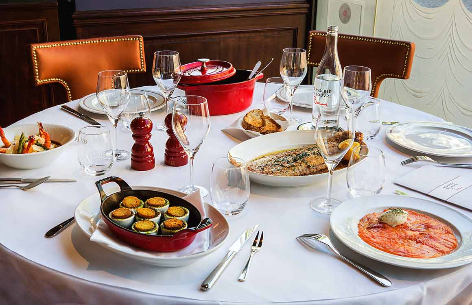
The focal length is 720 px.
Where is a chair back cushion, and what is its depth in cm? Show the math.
Pixel: (86, 62)
Edge pixels: (34, 69), (143, 52)
Span in the image = sqrt((143 - 34)^2 + (69 - 52)^2) = 110 px
True span: about 38.5 cm
Distance = focal length * true span / span in the image = 720 * 38.5 / 110 = 252.0 cm
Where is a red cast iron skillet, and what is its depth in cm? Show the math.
Pixel: (146, 238)
Edge pixels: (100, 197), (195, 236)
Span in the image = sqrt((195 - 100)^2 + (236 - 197)^2) = 103 px
True span: about 18.0 cm
Distance = focal length * true span / span in the image = 720 * 18.0 / 103 = 125.8 cm
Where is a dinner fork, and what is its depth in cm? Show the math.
Pixel: (335, 251)
Edge pixels: (303, 234), (391, 284)
Span in the image = sqrt((391 - 303)^2 + (284 - 234)^2) = 101 px
True span: about 17.6 cm
Distance = focal length * true span / span in the image = 720 * 17.6 / 101 = 125.5 cm
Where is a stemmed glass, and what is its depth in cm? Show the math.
Pixel: (332, 156)
Edge pixels: (323, 212), (342, 90)
Span in the image = sqrt((342 - 323)^2 + (212 - 90)^2) = 123 px
True span: about 24.0 cm
Distance = focal length * true span / span in the image = 720 * 24.0 / 123 = 140.5 cm
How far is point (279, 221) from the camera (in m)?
1.41
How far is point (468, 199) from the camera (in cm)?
148.8
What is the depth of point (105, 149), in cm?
160.4
